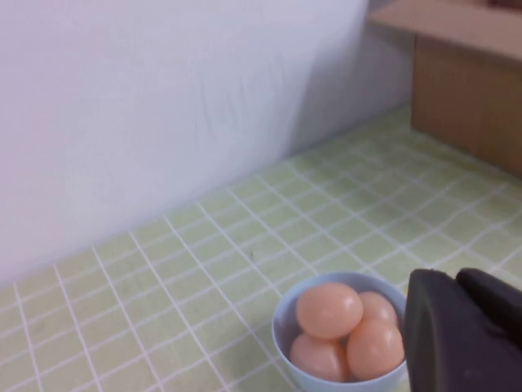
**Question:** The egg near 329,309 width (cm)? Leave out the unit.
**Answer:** 5.2

